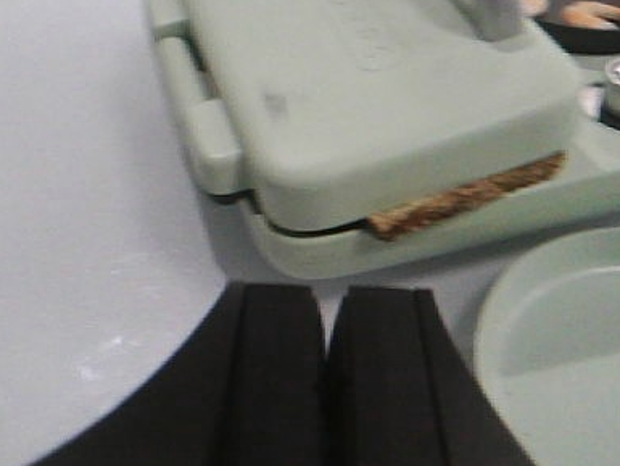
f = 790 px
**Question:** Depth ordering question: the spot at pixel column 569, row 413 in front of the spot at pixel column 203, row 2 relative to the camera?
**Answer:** Yes

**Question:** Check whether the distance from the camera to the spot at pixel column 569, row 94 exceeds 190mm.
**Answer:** Yes

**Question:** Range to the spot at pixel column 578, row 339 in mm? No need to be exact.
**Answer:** Around 386mm.

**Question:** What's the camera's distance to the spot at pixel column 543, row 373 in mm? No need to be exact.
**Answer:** I'd estimate 374mm.

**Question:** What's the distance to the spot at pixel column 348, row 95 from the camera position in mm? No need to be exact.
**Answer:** 369mm.

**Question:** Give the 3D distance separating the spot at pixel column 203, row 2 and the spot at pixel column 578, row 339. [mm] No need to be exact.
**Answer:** It comes to 270mm.

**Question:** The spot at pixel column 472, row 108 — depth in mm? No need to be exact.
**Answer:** Somewhere near 354mm.

